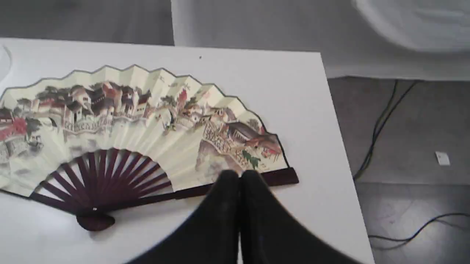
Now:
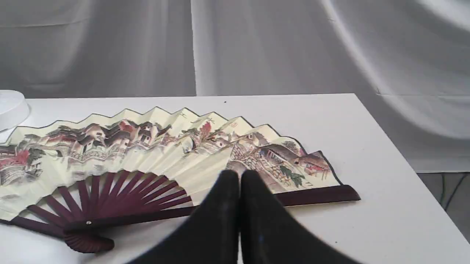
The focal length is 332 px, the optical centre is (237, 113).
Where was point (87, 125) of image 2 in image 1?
[72, 86]
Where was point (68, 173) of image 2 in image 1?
[66, 147]
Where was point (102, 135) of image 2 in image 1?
[88, 100]
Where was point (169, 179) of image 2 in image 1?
[153, 160]
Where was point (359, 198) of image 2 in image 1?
[298, 181]
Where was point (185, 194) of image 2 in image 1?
[167, 178]
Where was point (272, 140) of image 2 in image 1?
[239, 114]
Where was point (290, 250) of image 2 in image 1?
on the gripper
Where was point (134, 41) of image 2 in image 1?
out of view
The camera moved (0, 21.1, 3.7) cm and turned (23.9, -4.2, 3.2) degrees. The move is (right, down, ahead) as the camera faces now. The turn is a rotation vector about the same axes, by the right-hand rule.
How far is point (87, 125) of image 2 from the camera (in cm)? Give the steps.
Same point in image 1: (72, 86)
Lens distortion: small
Without the rotation = (72, 86) rotated by (-23.9, 4.2, -3.2) degrees = (95, 237)
Shift in y = 237 − 125 = 112 px
Pixels from centre = 237 − 113 = 124 px
Depth = (focal length × move down − pixels from centre × move ahead) / shift = (332 × 21.1 − 124 × 3.7) / 112 = (7005.2 − 458.8) / 112 = 6546.4 / 112 = 58.4 cm
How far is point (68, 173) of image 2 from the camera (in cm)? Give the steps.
Same point in image 1: (66, 147)
Lens distortion: small
Without the rotation = (66, 147) rotated by (-23.9, 4.2, -3.2) degrees = (80, 309)
Shift in y = 309 − 173 = 136 px
Pixels from centre = 309 − 113 = 196 px
Depth = (focal length × move down − pixels from centre × move ahead) / shift = (332 × 21.1 − 196 × 3.7) / 136 = (7005.2 − 725.2) / 136 = 6280 / 136 = 46.2 cm
